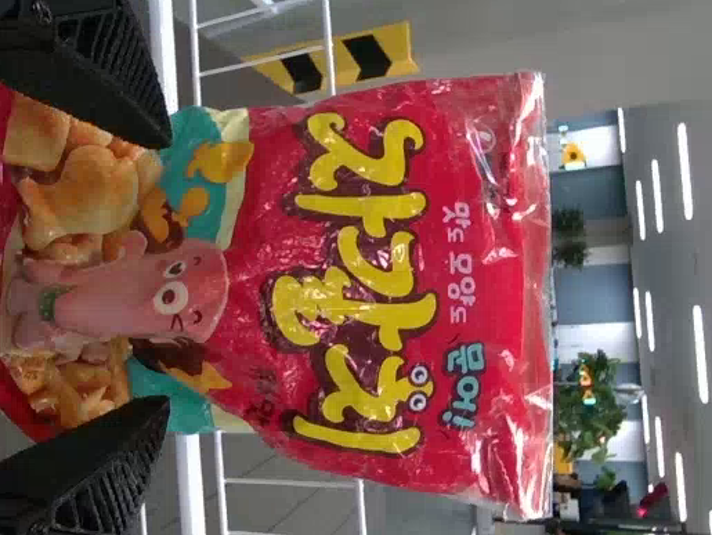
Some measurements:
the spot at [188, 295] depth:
7 inches.
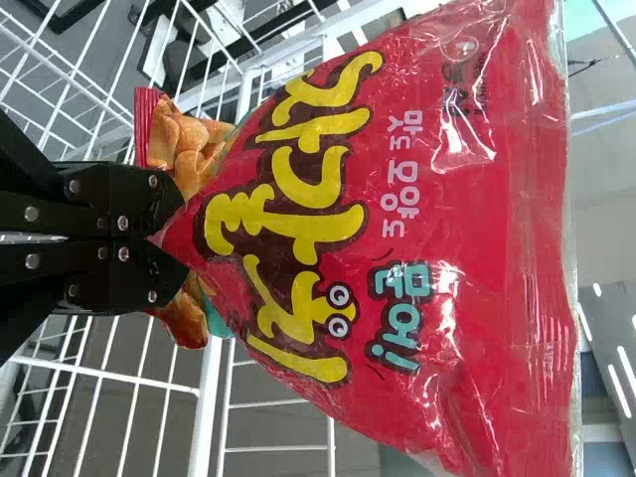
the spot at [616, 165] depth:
45 inches.
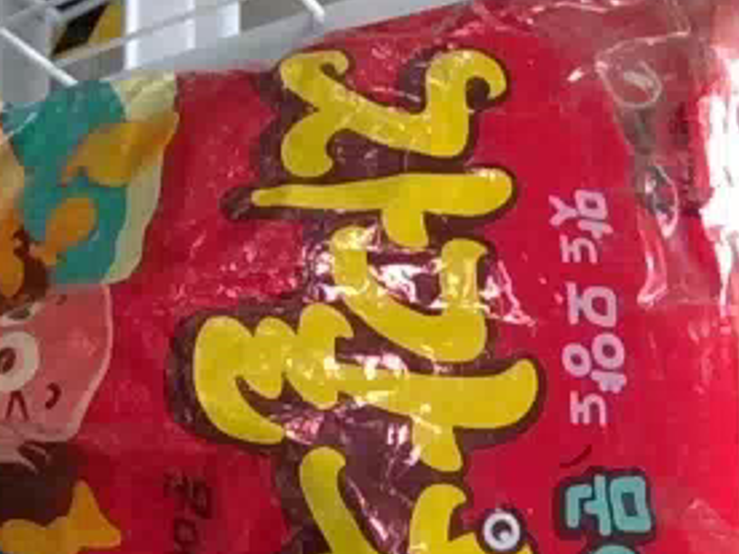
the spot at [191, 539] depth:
7 inches.
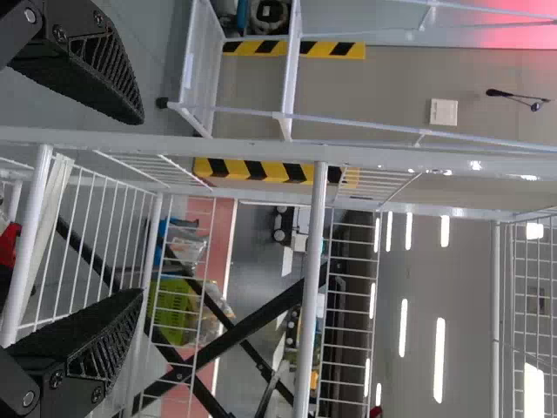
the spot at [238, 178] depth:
68 inches.
